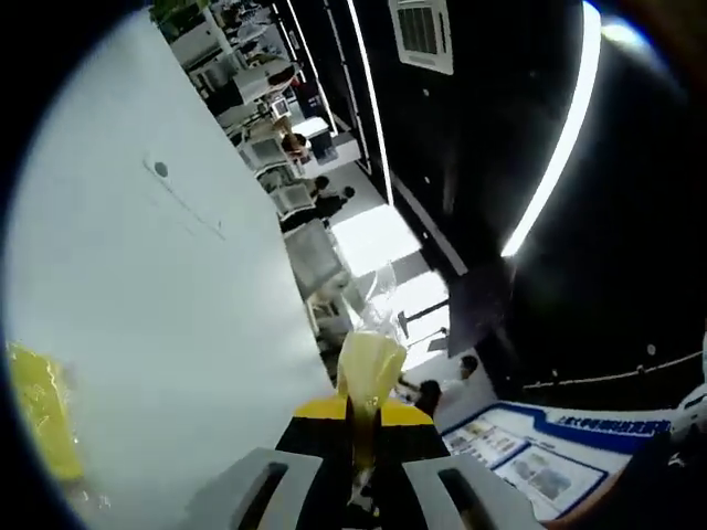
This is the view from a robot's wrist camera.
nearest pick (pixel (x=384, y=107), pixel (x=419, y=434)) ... Pixel (x=419, y=434).
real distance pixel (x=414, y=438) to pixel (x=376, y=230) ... 4.95 metres.
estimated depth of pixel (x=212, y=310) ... 0.33 metres.
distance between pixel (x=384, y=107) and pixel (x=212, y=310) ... 4.14 metres.
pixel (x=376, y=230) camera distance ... 4.86 metres.
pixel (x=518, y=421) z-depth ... 1.97 metres.
